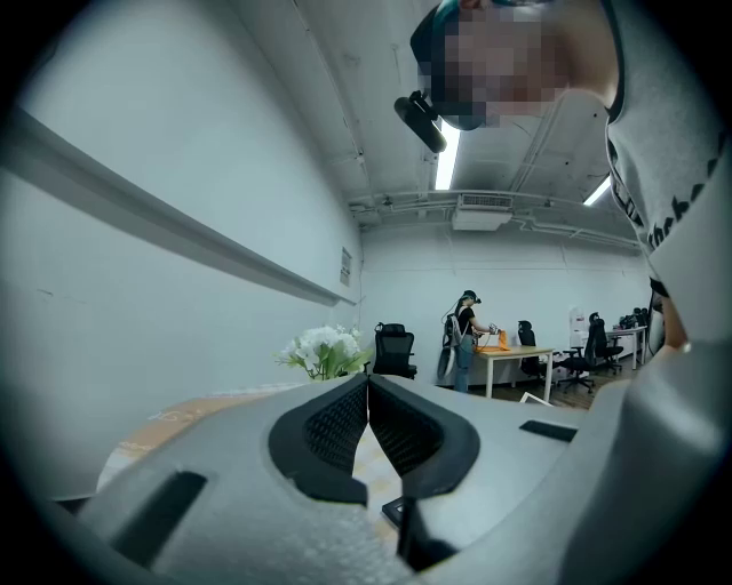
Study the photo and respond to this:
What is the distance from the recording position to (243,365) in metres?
1.01

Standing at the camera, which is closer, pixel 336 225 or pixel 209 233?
pixel 209 233

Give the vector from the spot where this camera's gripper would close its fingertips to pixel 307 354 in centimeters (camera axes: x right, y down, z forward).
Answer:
(-10.7, 6.0, 16.2)

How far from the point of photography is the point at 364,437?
0.38 m

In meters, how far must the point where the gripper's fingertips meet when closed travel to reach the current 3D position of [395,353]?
2.16

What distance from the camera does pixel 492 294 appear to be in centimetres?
261.5

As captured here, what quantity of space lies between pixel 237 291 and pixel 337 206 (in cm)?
181.3

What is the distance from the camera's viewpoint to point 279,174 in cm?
115.5

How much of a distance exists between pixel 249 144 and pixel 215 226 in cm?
65.1

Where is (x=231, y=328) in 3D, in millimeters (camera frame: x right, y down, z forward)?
(-895, 271, 965)

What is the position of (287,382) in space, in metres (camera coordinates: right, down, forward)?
(-0.740, 0.898, 1.436)

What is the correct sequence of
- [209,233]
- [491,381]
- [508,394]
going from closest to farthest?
[209,233]
[491,381]
[508,394]

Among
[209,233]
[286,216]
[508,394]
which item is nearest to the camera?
[209,233]

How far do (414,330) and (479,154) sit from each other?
2.94 metres

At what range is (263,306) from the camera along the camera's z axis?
1259mm

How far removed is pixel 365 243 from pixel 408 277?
43.12 inches

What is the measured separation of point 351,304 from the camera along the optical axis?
9.708 feet

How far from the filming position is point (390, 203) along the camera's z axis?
234.4 cm

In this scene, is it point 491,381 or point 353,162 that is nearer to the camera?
point 491,381

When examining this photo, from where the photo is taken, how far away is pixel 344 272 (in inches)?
100.96

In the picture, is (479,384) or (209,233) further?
(479,384)

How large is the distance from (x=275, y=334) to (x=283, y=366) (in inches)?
12.72

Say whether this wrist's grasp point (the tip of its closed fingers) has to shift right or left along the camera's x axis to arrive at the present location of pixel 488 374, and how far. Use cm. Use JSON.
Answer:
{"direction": "right", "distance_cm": 145.4}

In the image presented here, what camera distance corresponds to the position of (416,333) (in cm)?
278.2

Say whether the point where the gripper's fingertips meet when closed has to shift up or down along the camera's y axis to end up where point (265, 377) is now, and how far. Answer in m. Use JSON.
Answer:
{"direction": "down", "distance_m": 0.681}

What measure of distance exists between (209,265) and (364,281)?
8.376 feet

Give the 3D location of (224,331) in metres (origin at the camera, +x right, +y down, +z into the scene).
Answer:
(-0.906, 0.283, 0.909)
